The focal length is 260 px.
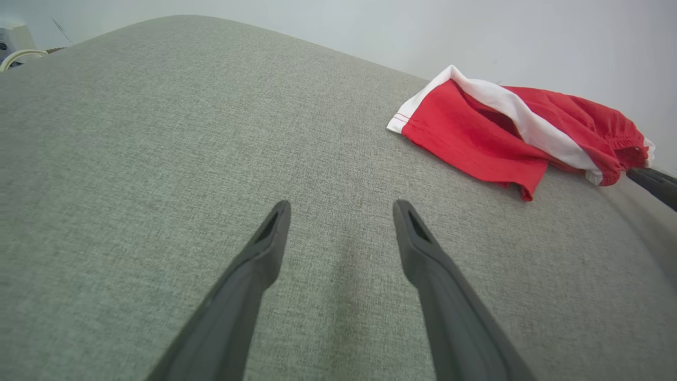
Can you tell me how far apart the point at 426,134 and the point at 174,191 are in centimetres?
18.4

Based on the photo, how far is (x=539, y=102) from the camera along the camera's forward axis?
25.1cm

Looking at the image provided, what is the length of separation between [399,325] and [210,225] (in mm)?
110

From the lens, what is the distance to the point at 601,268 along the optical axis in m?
0.179

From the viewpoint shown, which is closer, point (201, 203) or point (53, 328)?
point (53, 328)

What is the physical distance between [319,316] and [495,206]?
0.503 feet

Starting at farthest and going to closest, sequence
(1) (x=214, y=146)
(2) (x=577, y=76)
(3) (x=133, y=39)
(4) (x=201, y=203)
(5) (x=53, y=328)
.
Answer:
(2) (x=577, y=76)
(3) (x=133, y=39)
(1) (x=214, y=146)
(4) (x=201, y=203)
(5) (x=53, y=328)

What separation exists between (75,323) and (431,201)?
19.7 cm

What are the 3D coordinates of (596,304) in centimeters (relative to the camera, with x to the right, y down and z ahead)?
(17.4, 8.0, 16.0)

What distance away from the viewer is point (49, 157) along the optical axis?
0.139 meters

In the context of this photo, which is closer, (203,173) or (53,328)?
(53,328)

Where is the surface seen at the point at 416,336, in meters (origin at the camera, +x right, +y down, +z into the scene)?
(0.040, 0.076, 0.126)

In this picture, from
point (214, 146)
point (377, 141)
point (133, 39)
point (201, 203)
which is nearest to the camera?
point (201, 203)

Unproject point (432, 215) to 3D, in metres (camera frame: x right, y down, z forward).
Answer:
(0.065, 0.021, 0.173)

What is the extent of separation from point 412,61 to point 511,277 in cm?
49.6

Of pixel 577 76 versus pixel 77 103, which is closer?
pixel 77 103

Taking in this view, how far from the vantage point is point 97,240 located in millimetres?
119

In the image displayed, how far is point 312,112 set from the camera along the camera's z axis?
21.7 centimetres

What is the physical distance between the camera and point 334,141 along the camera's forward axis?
0.649 feet

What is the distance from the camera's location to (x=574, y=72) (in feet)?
1.689

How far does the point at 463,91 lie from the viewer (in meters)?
0.226

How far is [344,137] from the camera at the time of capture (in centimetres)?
20.4
